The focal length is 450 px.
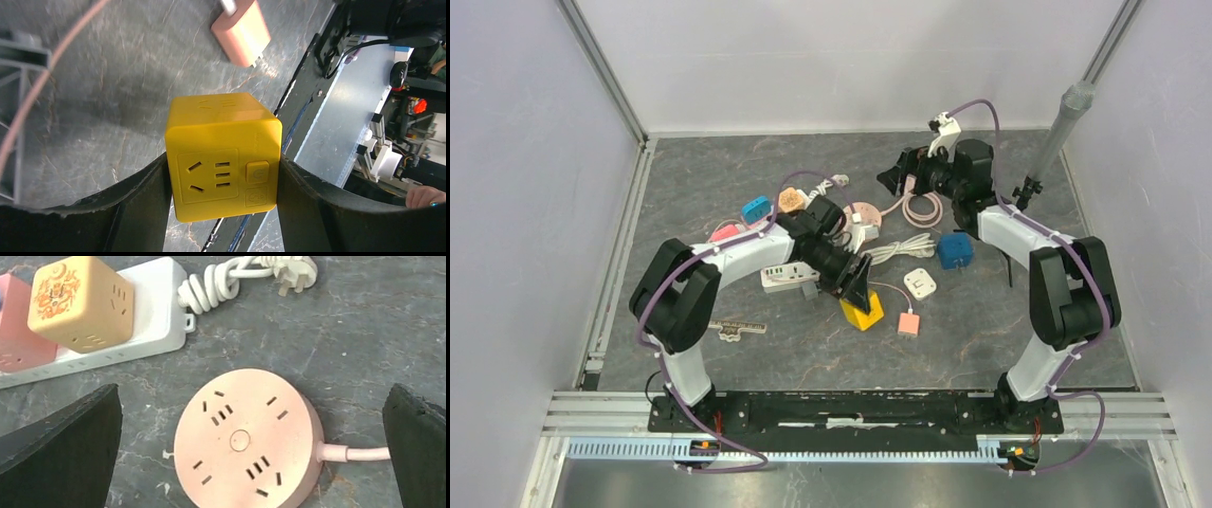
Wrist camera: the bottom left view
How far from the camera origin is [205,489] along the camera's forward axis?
0.30m

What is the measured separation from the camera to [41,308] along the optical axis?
0.34 m

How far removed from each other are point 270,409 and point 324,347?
6.7cm

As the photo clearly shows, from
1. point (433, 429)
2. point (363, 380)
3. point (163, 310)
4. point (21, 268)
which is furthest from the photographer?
point (21, 268)

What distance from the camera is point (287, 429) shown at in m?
0.29

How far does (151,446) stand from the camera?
1.211ft

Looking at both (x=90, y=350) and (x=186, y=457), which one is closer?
(x=186, y=457)

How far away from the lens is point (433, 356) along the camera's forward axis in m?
0.29

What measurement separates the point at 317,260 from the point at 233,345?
0.316 ft

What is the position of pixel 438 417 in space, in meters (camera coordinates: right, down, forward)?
(0.052, 0.009, 0.107)

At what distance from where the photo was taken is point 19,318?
1.234ft

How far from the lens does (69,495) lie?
0.11 m

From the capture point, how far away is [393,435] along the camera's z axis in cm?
13.6

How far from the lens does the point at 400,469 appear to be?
13.0cm

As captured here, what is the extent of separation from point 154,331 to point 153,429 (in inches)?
3.11

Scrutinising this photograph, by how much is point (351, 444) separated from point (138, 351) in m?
0.19

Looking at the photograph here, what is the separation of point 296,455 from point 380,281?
0.14 metres

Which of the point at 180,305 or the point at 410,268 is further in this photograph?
the point at 180,305

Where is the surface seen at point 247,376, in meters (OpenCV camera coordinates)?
(0.017, -0.004, 0.316)

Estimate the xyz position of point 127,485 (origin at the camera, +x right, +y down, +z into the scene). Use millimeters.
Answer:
(-73, 80, 368)

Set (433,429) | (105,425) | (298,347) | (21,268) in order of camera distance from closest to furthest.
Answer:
(433,429) < (105,425) < (298,347) < (21,268)

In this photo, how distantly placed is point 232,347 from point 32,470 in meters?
0.28

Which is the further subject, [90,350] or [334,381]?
[90,350]
